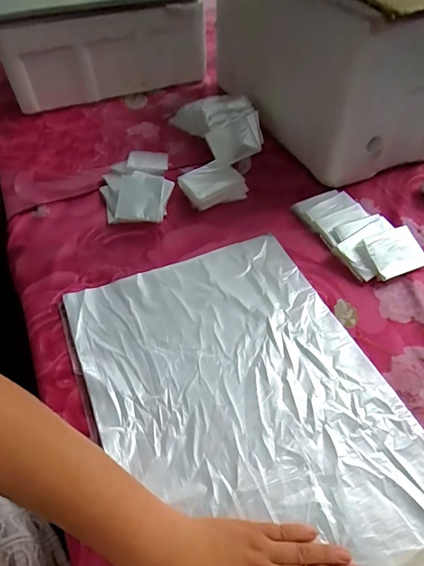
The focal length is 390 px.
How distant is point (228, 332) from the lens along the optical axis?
45.6cm

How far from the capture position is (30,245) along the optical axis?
0.539 metres

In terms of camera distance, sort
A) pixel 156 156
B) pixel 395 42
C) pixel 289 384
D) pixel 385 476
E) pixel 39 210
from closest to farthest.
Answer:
pixel 385 476, pixel 289 384, pixel 395 42, pixel 39 210, pixel 156 156

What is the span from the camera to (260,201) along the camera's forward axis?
1.986 feet

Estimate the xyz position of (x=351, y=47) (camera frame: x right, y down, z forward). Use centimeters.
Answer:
(18.5, -31.2, 53.0)

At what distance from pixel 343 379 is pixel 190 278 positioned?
22.6cm

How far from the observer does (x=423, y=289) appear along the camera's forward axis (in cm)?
49.2

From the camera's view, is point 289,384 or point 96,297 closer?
point 289,384

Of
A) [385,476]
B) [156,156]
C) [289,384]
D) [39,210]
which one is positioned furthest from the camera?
[156,156]

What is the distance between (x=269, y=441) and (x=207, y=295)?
19.5 centimetres

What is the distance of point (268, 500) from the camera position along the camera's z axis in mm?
331

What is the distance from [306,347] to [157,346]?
6.71 inches

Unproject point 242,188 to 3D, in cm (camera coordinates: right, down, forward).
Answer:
(4.7, -14.3, 60.0)

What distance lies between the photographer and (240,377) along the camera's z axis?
0.418 m

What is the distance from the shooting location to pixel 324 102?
0.610 m

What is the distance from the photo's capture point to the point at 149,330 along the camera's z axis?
1.509 ft

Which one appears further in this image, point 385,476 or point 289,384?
point 289,384

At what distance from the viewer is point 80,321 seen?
462 mm

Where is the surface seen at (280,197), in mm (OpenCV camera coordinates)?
(106, -132, 611)

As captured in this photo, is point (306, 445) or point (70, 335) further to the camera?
point (70, 335)

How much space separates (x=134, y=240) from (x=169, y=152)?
0.220 meters

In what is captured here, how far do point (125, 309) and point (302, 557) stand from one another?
0.315 meters

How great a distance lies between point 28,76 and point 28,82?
0.092ft
